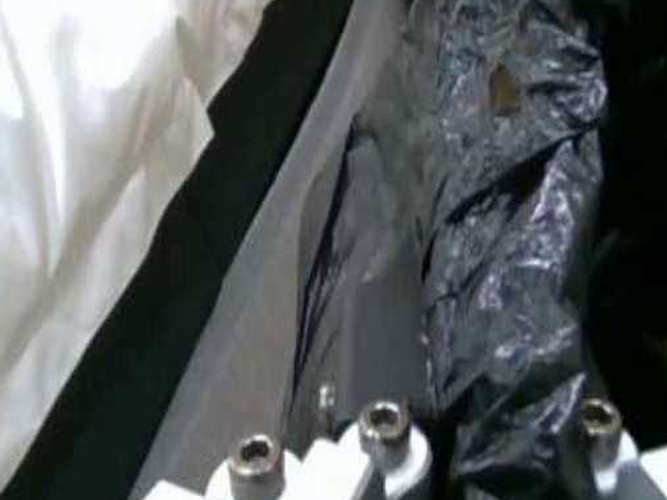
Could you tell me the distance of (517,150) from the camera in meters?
0.115

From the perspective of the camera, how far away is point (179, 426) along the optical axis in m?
0.532

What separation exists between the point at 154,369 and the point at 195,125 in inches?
5.97

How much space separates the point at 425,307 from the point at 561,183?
2.9 centimetres

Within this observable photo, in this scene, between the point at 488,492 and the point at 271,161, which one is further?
the point at 271,161

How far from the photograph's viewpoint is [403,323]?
11.3 centimetres

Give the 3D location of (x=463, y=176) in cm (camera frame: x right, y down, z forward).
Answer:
(2.4, -1.0, 11.7)

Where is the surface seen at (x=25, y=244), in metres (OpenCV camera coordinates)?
(-0.176, -0.002, 0.383)

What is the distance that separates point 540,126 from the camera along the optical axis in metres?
0.115

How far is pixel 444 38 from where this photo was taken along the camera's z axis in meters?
0.136

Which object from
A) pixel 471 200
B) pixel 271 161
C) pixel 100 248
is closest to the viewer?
pixel 471 200

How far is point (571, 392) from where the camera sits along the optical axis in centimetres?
9.3

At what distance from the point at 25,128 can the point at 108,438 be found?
18.3 cm

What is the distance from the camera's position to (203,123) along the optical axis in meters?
0.538

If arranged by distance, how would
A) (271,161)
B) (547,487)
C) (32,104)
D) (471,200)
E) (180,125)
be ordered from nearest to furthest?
(547,487), (471,200), (32,104), (180,125), (271,161)

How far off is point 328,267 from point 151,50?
369 millimetres

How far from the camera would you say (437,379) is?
0.336ft

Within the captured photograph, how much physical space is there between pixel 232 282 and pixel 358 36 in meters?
0.425

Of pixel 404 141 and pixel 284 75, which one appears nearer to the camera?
pixel 404 141

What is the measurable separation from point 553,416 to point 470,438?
0.012 m

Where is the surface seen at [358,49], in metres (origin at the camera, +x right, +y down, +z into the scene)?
(0.038, -0.217, 0.929)

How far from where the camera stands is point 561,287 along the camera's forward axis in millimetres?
101

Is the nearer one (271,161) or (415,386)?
(415,386)
